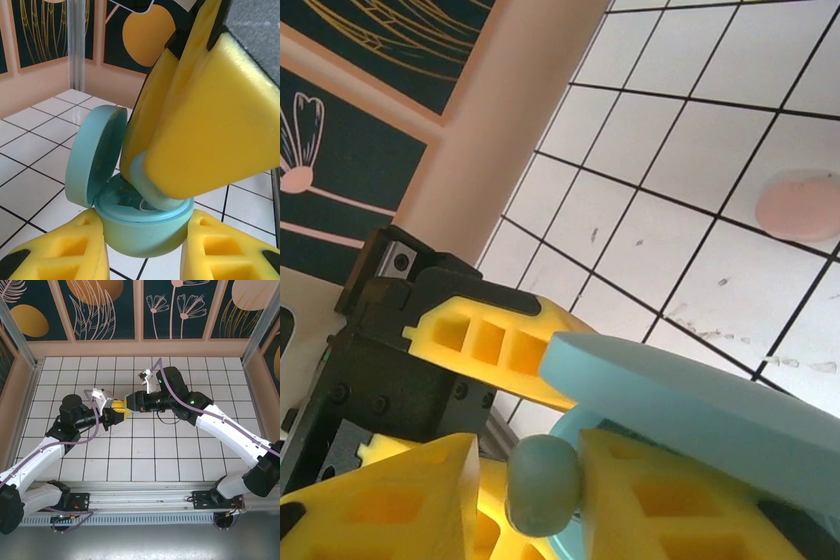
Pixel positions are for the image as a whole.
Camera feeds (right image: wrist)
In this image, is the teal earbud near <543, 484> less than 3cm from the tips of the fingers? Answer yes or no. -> yes
